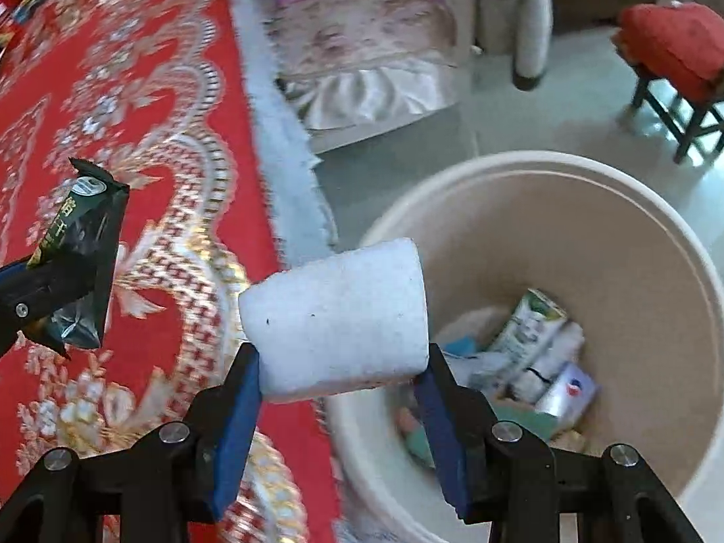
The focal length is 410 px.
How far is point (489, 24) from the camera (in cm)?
56.1
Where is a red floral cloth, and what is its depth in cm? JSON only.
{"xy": [120, 102], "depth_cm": 34.9}
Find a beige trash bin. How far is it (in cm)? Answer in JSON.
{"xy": [677, 259], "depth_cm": 20.0}
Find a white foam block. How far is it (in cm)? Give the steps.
Pixel: (335, 319)
Endpoints: (255, 346), (426, 303)
Size in pixels = √((426 - 255)² + (346 - 303)²) = 176 px
Actual size ≈ 5.0 cm
Distance = focal length · actual size / size in pixels = 410 · 5.0 / 176 = 11.6 cm
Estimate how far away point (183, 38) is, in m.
0.366
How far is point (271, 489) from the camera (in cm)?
16.7
